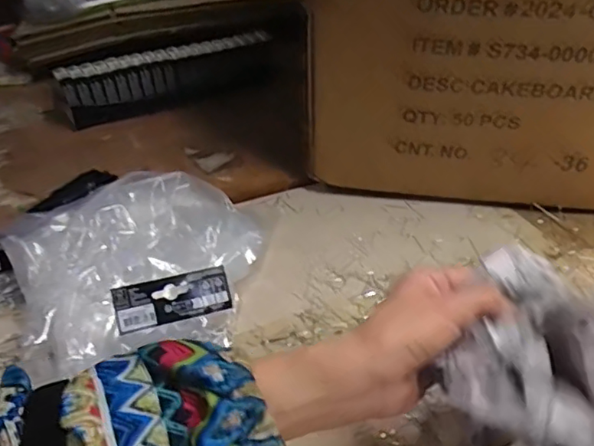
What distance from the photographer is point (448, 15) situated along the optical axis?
537 millimetres

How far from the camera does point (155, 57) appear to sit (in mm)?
833

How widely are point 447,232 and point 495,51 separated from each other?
0.197 m

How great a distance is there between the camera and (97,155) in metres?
0.835

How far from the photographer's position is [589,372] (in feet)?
0.928

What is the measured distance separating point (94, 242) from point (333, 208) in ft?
0.936

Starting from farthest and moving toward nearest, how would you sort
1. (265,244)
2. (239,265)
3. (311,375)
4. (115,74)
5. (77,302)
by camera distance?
1. (115,74)
2. (265,244)
3. (239,265)
4. (77,302)
5. (311,375)

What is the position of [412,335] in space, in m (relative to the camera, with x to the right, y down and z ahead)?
(0.066, 0.065, 0.330)

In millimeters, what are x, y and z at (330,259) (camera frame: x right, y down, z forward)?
(35, 38, 605)

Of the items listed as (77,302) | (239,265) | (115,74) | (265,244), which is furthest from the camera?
(115,74)

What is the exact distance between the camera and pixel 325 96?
0.637 m

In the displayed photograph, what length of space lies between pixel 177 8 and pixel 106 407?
795mm

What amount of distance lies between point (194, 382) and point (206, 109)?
62.8cm

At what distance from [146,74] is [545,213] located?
558 mm

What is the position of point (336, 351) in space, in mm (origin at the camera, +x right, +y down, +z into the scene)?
(23, 74, 331)

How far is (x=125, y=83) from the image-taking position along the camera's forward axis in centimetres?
81.0

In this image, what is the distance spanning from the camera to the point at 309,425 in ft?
1.085

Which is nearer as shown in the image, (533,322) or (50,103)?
(533,322)

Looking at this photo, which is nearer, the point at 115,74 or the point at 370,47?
the point at 370,47

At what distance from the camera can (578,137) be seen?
1.964 feet

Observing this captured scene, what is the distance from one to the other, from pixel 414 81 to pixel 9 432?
47.2 cm

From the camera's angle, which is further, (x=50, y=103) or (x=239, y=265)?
(x=50, y=103)

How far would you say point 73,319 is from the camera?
0.491 metres
